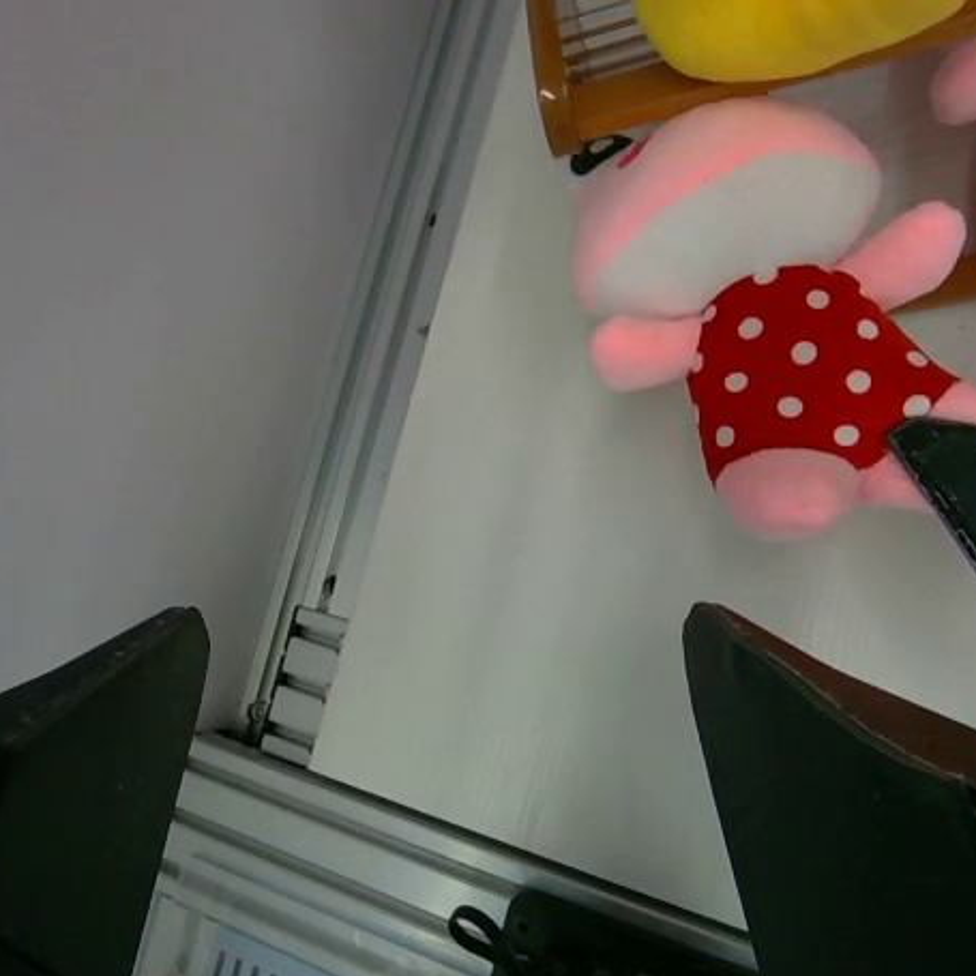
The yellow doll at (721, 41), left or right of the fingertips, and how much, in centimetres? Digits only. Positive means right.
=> +8.5
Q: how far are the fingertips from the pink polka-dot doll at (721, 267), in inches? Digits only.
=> 8.3
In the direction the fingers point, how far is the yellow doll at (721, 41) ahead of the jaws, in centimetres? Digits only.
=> 19.3
